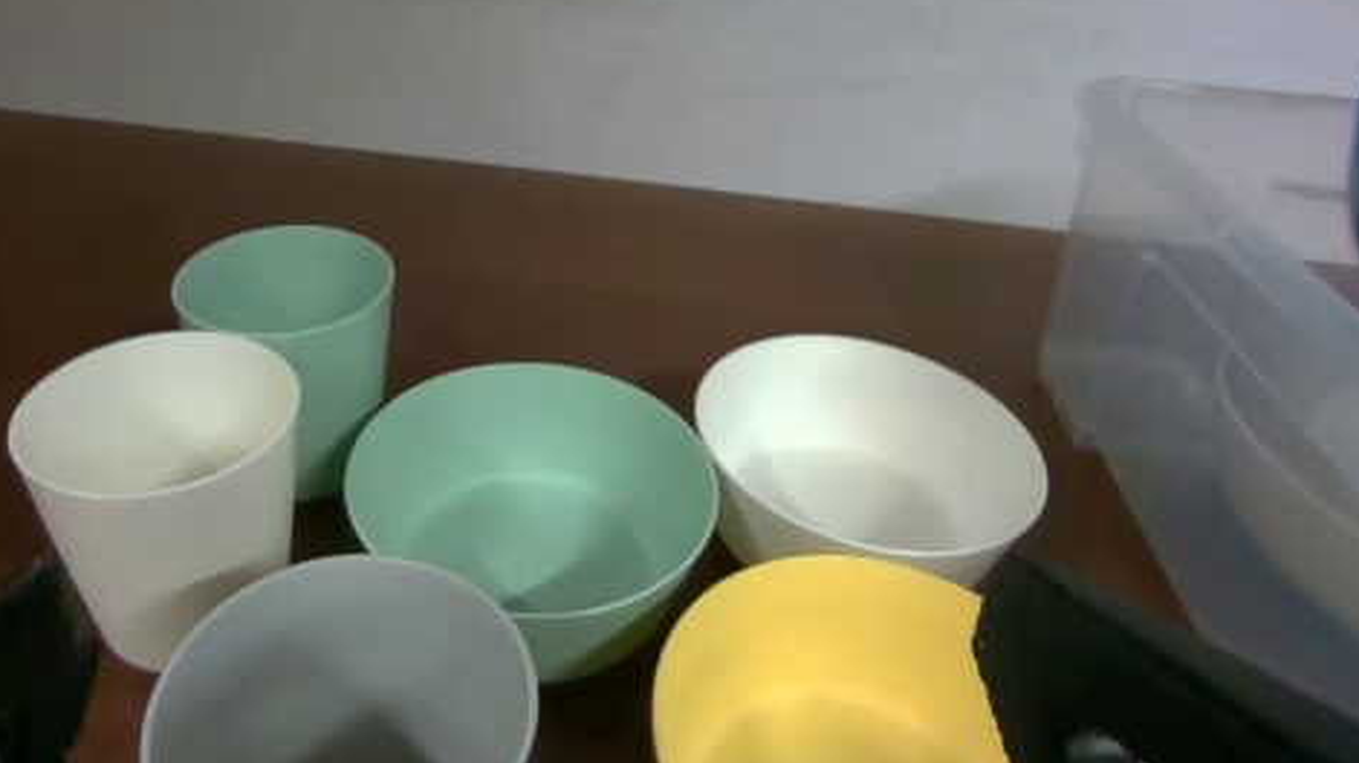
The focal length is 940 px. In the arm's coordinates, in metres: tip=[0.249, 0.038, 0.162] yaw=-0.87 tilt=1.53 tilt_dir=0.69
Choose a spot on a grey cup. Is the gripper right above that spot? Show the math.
Grey cup: pixel (351, 677)
Spot straight below the gripper: below the image
Error right in the image ≈ -0.040 m
Error up in the image ≈ 0.087 m
Image right, in the arm's axes = (cos(yaw), sin(yaw)) = (cos(-0.87), sin(-0.87)) = (0.645, -0.764)
Image up, in the arm's axes = (-sin(yaw), cos(yaw)) = (0.764, 0.645)
Move = error right · image right + error up · image up = -0.040 · (0.645, -0.764) + 0.087 · (0.764, 0.645) = (0.041, 0.087) m
New position = tip + move = (0.249, 0.038) + (0.041, 0.087) = (0.290, 0.125) m
Length of the move = √(0.041² + 0.087²) = 0.096 m
Lined up (within 0.02 m)? 0.096 ≥ 0.02, so no
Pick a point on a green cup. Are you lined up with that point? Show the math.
Green cup: pixel (530, 475)
Spot straight below the gripper: below the image
Error right in the image ≈ 0.005 m
Error up in the image ≈ 0.218 m
Image right, in the arm's axes = (cos(yaw), sin(yaw)) = (cos(-0.87), sin(-0.87)) = (0.645, -0.764)
Image up, in the arm's axes = (-sin(yaw), cos(yaw)) = (0.764, 0.645)
Move = error right · image right + error up · image up = 0.005 · (0.645, -0.764) + 0.218 · (0.764, 0.645) = (0.170, 0.137) m
New position = tip + move = (0.249, 0.038) + (0.170, 0.137) = (0.419, 0.175) m
Length of the move = √(0.170² + 0.137²) = 0.218 m
Lined up (within 0.02 m)? 0.218 ≥ 0.02, so no
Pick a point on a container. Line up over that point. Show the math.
Container: pixel (1270, 420)
Spot straight below the gripper: below the image
Error right in the image ≈ 0.221 m
Error up in the image ≈ 0.153 m
Image right, in the arm's axes = (cos(yaw), sin(yaw)) = (cos(-0.87), sin(-0.87)) = (0.645, -0.764)
Image up, in the arm's axes = (-sin(yaw), cos(yaw)) = (0.764, 0.645)
Move = error right · image right + error up · image up = 0.221 · (0.645, -0.764) + 0.153 · (0.764, 0.645) = (0.259, -0.070) m
New position = tip + move = (0.249, 0.038) + (0.259, -0.070) = (0.508, -0.032) m
Length of the move = √(0.259² + (-0.070)²) = 0.268 m
Lined up to begin with (within 0.02 m)? 0.268 ≥ 0.02, so no
